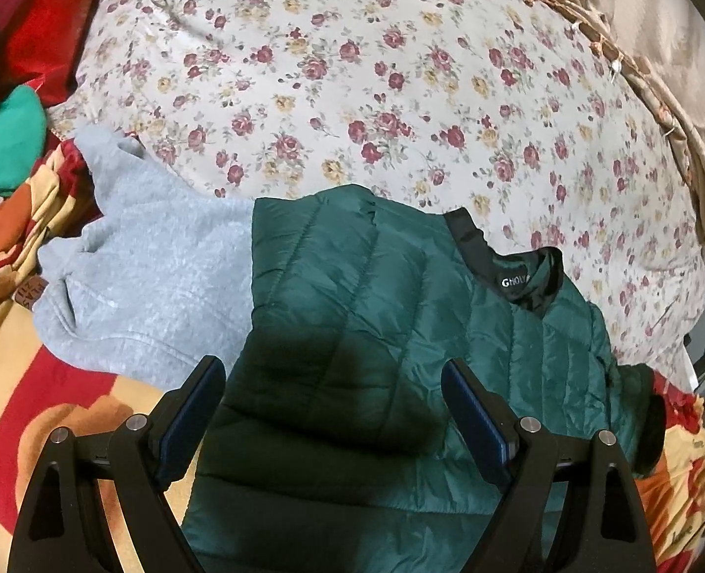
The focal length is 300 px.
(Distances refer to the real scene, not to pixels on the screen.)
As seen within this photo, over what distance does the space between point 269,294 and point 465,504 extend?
19.9cm

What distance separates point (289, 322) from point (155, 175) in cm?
21.8

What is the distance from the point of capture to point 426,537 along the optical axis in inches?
5.38

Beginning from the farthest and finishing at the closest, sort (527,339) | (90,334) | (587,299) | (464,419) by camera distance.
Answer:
(587,299), (527,339), (90,334), (464,419)

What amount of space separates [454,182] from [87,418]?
0.405 m

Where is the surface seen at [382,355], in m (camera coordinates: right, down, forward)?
(0.020, 0.045, 0.195)

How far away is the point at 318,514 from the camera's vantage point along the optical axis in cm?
13.1

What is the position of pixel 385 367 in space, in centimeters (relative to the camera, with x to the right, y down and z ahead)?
(2.1, 5.2, 19.2)

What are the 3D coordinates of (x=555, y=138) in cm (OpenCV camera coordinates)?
(27.3, -19.5, 30.5)

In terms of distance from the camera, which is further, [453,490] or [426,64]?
[426,64]

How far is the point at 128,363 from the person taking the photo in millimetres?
144

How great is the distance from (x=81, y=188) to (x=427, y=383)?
385mm

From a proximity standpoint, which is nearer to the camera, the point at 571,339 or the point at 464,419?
the point at 464,419

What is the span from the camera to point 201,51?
0.281m

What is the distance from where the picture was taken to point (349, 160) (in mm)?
309

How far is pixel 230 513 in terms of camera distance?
11.5 centimetres

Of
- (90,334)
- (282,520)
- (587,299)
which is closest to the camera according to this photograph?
(282,520)

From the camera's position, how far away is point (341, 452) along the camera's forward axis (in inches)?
6.37

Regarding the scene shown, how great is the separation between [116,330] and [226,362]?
0.271 feet

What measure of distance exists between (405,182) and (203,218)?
0.211 metres

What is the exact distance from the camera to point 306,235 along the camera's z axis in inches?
8.43

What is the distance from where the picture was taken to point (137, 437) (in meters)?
0.059

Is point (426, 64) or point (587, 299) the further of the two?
point (587, 299)
